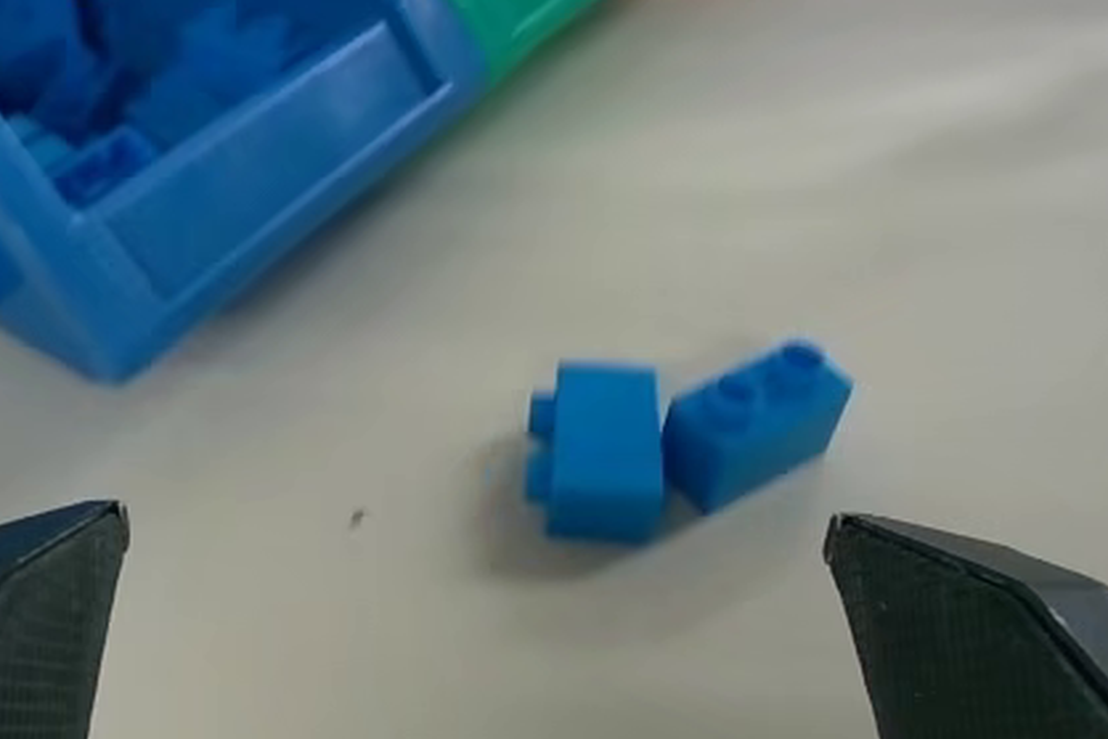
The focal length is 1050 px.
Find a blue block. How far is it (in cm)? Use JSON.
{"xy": [756, 422], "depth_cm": 18.8}
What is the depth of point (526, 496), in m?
0.20
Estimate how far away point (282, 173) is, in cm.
21.4
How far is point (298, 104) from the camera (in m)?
0.22
